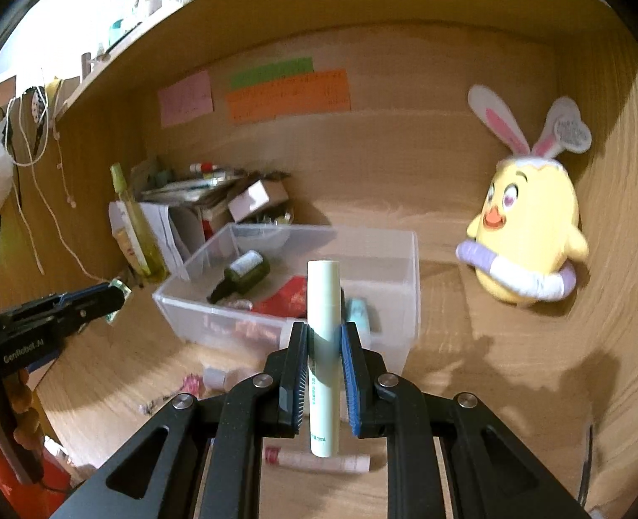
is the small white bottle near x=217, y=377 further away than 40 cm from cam Nope.
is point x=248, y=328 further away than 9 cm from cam Yep.
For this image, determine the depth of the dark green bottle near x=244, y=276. 31.8 cm.
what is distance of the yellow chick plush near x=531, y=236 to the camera 19.5 cm.
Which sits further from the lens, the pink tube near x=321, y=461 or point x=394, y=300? Point x=394, y=300.
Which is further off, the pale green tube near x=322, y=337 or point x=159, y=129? Point x=159, y=129.
